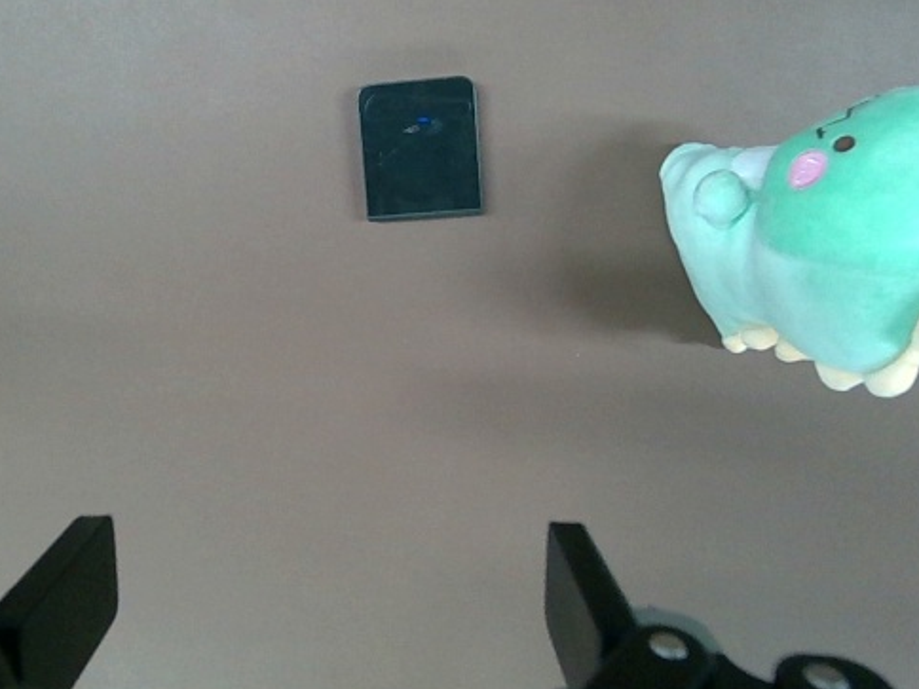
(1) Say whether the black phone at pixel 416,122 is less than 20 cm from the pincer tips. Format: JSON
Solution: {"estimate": false}
